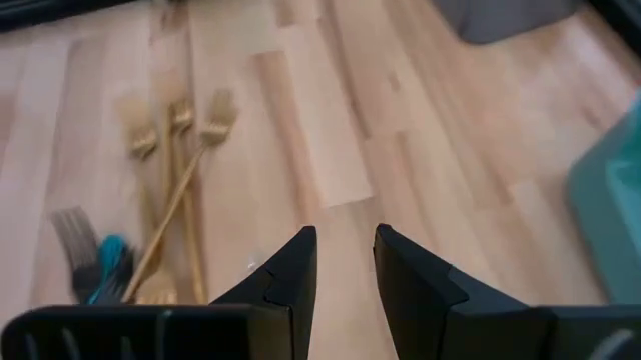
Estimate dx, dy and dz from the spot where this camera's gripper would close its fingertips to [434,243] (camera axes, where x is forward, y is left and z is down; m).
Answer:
(0.121, -0.071, 0.025)

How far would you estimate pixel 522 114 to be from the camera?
0.27 metres

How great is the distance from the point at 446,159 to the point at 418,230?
6.4 cm

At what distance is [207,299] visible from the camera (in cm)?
23.0

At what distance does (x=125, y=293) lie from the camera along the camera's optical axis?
0.23 m

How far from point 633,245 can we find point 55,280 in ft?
1.25

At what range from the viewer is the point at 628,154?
0.20 metres

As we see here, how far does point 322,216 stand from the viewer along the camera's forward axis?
0.810 feet

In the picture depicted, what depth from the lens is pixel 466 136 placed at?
0.26 metres

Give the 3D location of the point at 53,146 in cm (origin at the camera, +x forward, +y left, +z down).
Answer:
(30.2, 24.9, -3.3)

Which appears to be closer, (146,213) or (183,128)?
(146,213)

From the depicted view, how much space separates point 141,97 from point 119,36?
0.326 feet

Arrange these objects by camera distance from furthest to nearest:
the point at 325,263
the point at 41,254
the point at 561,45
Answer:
1. the point at 561,45
2. the point at 41,254
3. the point at 325,263

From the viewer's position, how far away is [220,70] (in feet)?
1.05

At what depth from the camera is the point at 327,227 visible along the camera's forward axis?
24.3cm

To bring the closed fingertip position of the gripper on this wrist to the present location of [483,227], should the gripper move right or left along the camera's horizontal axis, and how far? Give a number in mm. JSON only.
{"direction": "right", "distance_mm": 107}

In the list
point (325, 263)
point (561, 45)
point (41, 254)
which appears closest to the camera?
point (325, 263)

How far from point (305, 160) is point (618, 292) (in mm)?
222

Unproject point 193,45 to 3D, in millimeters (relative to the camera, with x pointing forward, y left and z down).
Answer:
(338, 131, -142)

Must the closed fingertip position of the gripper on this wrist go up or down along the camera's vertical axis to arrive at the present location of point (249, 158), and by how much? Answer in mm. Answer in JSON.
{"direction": "up", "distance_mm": 38}

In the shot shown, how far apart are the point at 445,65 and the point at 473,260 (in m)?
0.17

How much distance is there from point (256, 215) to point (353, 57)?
6.87 inches

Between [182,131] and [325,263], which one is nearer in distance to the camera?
[325,263]

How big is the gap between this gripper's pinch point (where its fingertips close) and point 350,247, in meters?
0.13

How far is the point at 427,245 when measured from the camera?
0.23m

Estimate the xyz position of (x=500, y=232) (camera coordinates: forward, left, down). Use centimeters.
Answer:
(22.8, -12.8, 3.6)
